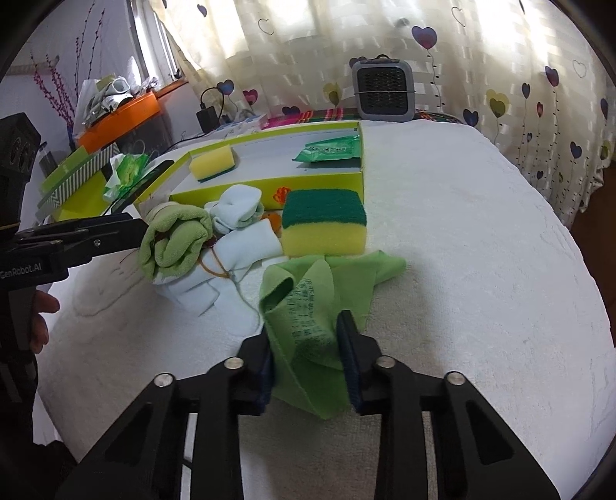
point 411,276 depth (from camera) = 14.1 cm
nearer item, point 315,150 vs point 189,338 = point 189,338
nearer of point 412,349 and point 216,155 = point 412,349
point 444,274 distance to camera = 13.6 cm
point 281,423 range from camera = 9.6 cm
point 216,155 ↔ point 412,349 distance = 31.0 cm
